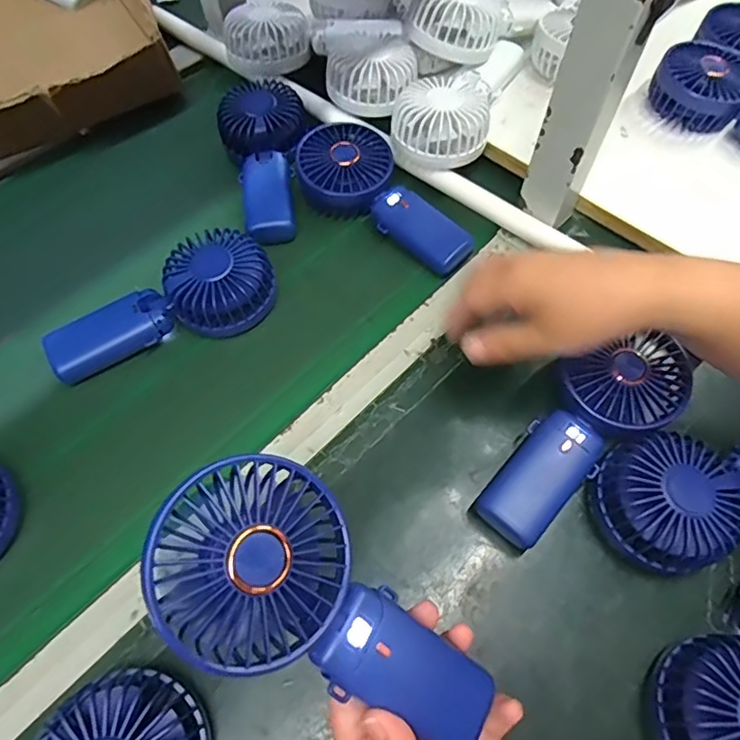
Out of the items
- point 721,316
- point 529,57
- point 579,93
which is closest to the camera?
point 721,316

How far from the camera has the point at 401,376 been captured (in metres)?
0.429

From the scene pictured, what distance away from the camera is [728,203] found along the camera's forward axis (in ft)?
1.761

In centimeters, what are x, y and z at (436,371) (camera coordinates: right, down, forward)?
(5.1, 0.1, 43.1)

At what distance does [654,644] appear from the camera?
345 millimetres

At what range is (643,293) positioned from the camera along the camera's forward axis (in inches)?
12.45

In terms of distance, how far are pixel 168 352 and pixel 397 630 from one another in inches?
12.13

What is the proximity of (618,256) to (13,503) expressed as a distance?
16.48 inches

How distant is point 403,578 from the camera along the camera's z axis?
364 millimetres

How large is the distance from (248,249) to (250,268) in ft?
0.070

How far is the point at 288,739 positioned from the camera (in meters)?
0.319

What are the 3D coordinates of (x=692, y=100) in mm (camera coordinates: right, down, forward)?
(292, -244, 503)

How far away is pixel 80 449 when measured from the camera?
436 millimetres

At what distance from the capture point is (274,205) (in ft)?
1.632

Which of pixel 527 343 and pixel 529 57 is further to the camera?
pixel 529 57

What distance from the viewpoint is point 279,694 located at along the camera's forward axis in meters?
0.327

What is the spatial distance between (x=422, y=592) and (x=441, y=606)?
0.56 inches

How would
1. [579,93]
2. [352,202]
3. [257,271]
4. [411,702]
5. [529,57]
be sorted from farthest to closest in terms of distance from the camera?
[529,57], [352,202], [257,271], [579,93], [411,702]

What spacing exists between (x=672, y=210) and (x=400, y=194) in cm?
28.6

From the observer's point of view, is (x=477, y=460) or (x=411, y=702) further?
(x=477, y=460)

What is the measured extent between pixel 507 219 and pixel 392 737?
398 millimetres

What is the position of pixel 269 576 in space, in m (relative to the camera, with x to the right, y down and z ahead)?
(-0.042, 0.087, 0.235)

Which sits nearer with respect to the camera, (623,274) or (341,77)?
(623,274)
